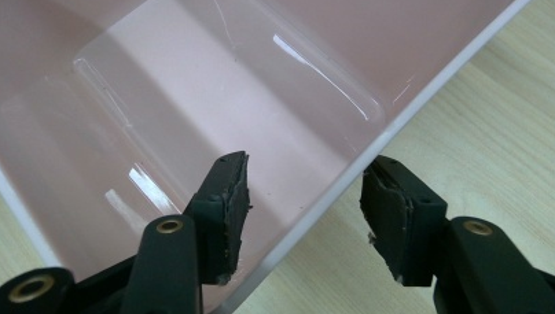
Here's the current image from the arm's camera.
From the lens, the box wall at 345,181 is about 7.8 cm away.
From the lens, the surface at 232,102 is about 21.5 cm away.
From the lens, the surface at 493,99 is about 20.8 cm away.
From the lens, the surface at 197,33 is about 23.2 cm away.
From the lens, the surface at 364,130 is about 20.4 cm away.
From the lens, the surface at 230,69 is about 22.3 cm away.
